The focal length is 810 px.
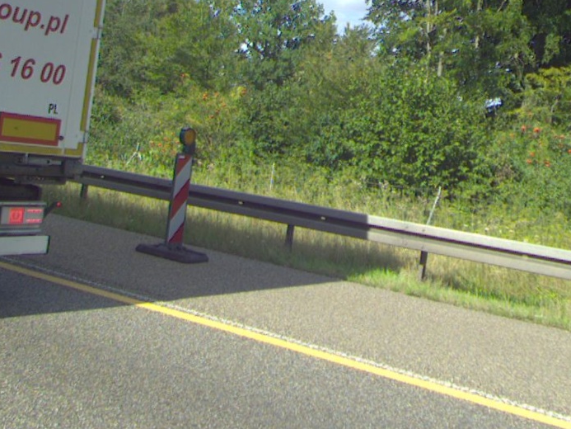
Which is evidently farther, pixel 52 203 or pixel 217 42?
pixel 217 42

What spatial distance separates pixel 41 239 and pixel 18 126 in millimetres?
1007

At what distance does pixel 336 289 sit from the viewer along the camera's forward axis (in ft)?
29.2

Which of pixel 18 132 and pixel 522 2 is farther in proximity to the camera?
pixel 522 2

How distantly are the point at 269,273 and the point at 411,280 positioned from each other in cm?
179

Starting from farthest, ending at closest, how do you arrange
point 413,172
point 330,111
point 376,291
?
point 330,111 > point 413,172 > point 376,291

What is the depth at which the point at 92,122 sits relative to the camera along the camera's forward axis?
20.2 ft

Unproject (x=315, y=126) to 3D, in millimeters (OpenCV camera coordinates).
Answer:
(789, -2253, 21519)

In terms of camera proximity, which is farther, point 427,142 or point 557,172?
point 557,172

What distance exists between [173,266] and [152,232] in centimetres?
251

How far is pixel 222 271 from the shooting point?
29.7 feet

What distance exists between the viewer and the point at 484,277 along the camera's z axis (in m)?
11.3

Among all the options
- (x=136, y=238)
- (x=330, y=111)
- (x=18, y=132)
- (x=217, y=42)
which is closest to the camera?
(x=18, y=132)

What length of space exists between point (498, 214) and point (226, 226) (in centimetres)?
537

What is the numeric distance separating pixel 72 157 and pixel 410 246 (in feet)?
15.9

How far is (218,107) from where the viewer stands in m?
25.4

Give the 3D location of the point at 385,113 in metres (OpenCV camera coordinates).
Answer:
(2.26, -2.21, 18.30)

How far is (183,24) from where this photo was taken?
46463 millimetres

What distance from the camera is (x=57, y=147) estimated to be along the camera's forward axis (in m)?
6.10

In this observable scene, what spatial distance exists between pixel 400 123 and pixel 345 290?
33.8 ft

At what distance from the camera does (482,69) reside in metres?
50.0

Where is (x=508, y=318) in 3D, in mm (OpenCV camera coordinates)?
(2329, 1036, 8492)

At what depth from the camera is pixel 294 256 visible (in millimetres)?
10580
